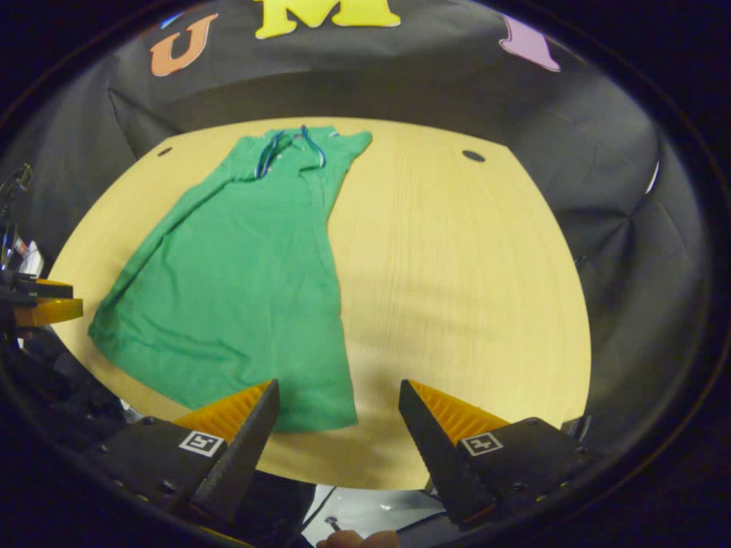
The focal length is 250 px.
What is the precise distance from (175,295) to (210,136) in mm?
575

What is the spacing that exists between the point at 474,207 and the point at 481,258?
109 millimetres

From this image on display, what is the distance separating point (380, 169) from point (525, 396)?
0.410 m

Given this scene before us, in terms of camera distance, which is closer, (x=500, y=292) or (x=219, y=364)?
(x=219, y=364)

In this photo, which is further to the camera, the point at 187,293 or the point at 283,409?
the point at 187,293

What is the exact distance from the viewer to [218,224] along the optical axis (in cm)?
27.0

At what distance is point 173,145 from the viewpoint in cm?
45.9

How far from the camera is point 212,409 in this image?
86 millimetres

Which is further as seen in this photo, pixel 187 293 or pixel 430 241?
pixel 430 241

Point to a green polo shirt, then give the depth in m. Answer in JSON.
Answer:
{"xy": [239, 274], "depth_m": 0.234}

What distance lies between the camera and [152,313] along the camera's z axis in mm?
189

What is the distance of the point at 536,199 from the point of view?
370mm

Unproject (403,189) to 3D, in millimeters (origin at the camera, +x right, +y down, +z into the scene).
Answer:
(58, -140, 337)

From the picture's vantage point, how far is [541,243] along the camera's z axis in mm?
303

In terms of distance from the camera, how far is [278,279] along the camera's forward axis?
23.4 cm

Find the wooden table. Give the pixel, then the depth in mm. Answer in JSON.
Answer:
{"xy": [460, 274], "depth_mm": 259}

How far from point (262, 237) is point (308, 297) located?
106 mm

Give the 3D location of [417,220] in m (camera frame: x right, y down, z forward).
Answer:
(0.068, -0.078, 0.301)

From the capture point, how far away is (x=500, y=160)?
0.444 meters
